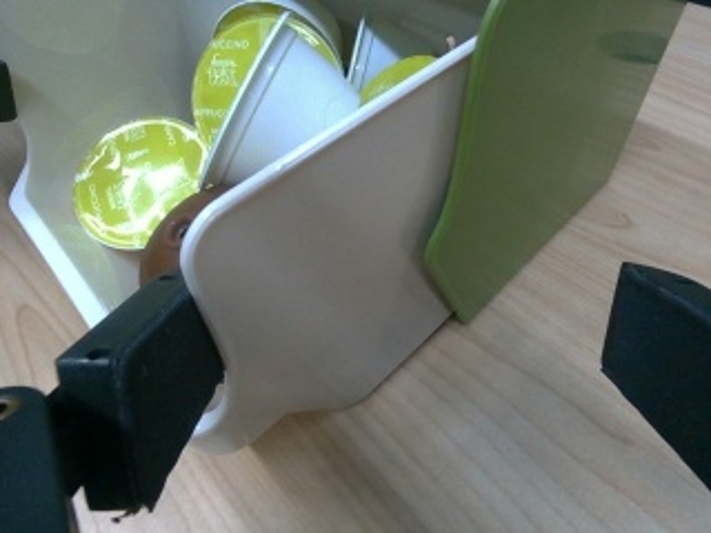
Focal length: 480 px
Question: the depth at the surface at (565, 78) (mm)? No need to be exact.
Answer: 129 mm

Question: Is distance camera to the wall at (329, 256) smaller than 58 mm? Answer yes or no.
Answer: no

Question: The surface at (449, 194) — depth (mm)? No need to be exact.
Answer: 118 mm

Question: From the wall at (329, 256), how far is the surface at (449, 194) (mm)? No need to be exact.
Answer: 43 mm

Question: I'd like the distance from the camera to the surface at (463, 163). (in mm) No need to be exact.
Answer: 112 mm

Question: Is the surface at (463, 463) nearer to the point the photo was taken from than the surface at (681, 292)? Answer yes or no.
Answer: no

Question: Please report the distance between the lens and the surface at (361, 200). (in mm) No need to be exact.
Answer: 86 mm

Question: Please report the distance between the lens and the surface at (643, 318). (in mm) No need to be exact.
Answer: 85 mm

